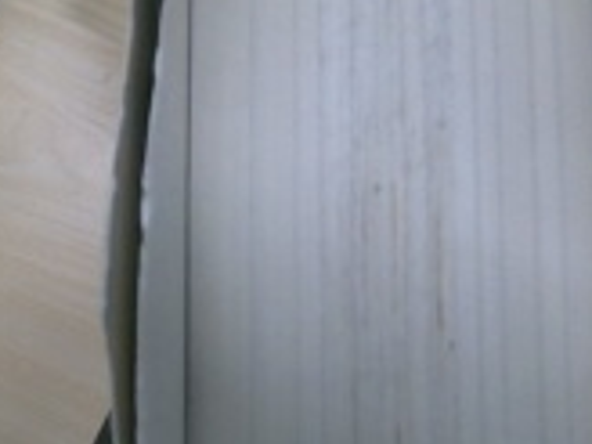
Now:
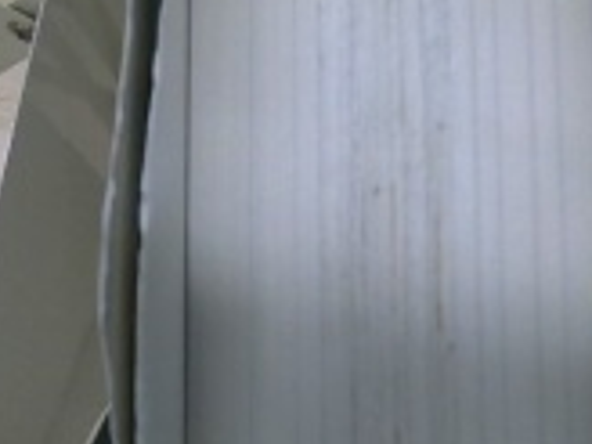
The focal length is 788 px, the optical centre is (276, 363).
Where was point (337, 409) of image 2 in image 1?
moved
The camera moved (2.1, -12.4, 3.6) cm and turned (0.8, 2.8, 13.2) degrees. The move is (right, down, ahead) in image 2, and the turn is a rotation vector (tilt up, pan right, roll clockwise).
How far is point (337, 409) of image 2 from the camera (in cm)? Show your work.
In image 1: it moved, so can't triangulate
Depth by eye ≈ 6.7 cm
